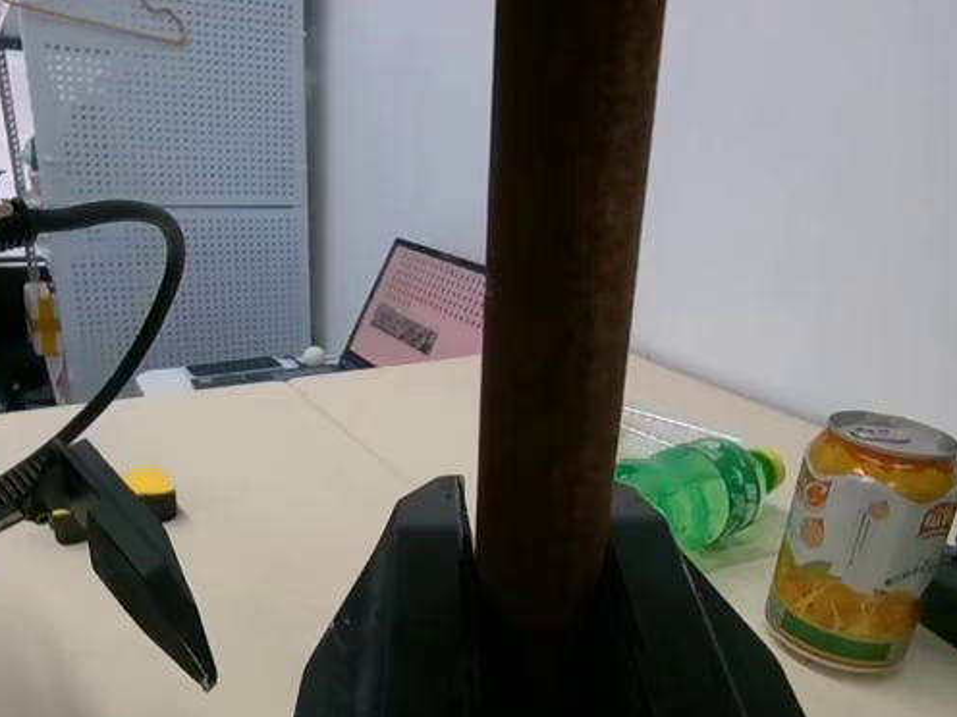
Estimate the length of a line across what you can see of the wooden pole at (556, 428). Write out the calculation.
Real span ≈ 1.1 cm
Edges: (484, 422), (616, 433)
Span in pixels = √((616 - 484)² + (433 - 422)²) = 132 px
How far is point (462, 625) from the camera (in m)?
0.063
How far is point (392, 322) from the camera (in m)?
1.065
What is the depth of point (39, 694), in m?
0.316
